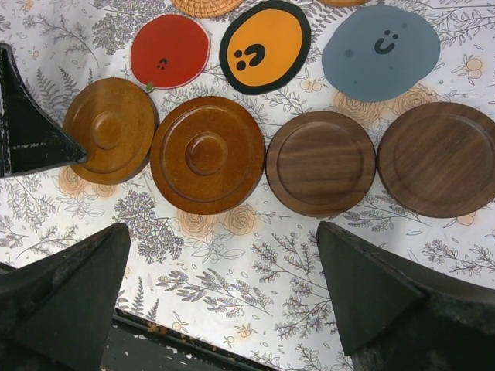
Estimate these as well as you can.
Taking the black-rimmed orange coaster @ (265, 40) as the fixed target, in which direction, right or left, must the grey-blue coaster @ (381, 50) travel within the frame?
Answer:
left
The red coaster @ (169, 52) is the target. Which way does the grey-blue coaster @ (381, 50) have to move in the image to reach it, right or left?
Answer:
left
